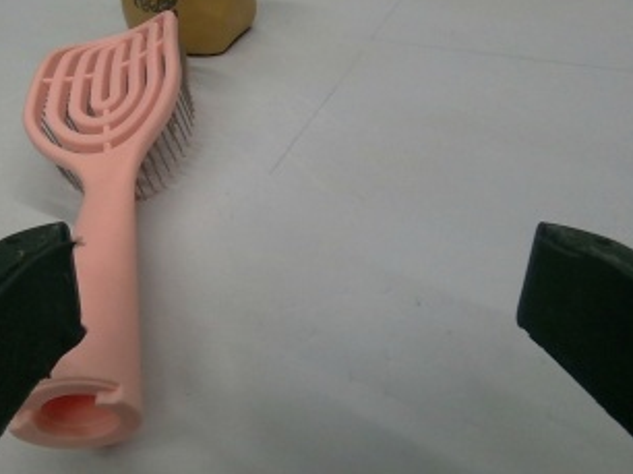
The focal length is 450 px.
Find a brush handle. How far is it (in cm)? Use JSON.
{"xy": [79, 412], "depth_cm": 11.7}
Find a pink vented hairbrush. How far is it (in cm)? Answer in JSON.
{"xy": [110, 106], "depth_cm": 19.2}
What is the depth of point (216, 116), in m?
0.234
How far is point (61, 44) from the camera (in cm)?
31.9
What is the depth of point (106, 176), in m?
0.171
